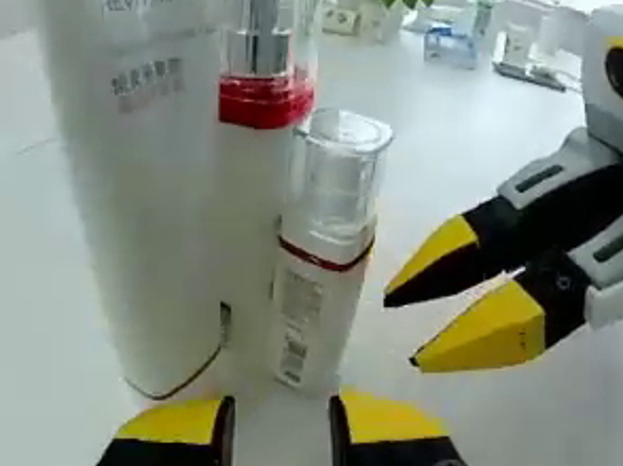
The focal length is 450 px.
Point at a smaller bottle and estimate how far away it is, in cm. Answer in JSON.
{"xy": [327, 236], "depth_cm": 14.0}
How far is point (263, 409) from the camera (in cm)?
17.8
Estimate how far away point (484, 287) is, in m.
0.255
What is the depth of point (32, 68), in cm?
58.8
